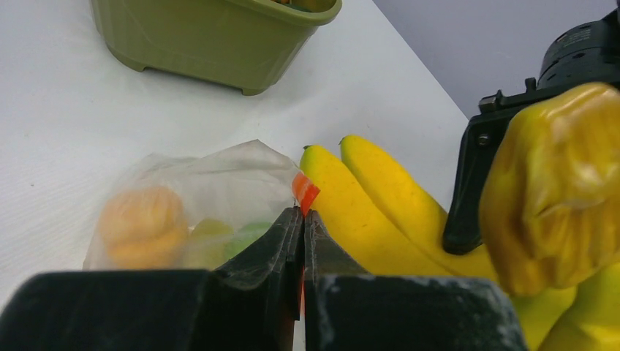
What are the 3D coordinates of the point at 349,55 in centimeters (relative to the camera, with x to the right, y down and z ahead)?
(6.8, -24.1, 61.8)

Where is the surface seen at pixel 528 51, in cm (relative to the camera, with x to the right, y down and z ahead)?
(44.0, -26.2, 64.5)

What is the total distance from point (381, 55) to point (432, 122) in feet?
0.589

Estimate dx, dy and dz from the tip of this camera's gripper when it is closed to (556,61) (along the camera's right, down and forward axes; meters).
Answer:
(0.171, -0.098, 0.066)

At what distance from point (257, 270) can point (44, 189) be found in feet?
1.088

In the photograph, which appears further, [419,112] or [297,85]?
[419,112]

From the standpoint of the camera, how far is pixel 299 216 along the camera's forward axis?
0.444 feet

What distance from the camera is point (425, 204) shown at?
18.0cm

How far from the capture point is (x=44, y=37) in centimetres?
36.0

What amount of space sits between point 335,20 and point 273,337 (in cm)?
68.1

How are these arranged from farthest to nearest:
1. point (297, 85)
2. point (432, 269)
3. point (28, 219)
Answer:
1. point (297, 85)
2. point (28, 219)
3. point (432, 269)

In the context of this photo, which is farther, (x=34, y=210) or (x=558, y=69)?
(x=34, y=210)

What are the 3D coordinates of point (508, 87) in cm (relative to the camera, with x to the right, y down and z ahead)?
(43.0, -20.3, 69.7)

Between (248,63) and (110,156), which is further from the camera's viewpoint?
(248,63)

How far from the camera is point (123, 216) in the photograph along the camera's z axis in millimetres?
320

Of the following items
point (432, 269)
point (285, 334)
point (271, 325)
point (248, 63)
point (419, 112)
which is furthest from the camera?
point (419, 112)

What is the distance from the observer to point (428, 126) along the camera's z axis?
0.652 metres

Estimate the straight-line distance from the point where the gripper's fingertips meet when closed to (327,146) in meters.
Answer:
0.354

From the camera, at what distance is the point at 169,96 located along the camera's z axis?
403mm

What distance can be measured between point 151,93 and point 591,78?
0.421 metres

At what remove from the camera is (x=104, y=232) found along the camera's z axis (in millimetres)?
308

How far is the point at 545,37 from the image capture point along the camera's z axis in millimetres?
618

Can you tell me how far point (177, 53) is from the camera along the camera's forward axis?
36.2 cm

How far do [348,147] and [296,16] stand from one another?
0.187 metres

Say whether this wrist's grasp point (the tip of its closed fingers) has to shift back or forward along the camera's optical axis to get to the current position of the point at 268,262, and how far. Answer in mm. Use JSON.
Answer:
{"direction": "back", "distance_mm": 65}

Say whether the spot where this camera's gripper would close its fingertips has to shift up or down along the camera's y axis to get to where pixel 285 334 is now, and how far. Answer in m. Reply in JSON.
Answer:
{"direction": "down", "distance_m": 0.028}

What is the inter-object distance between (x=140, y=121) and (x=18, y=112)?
10.8cm
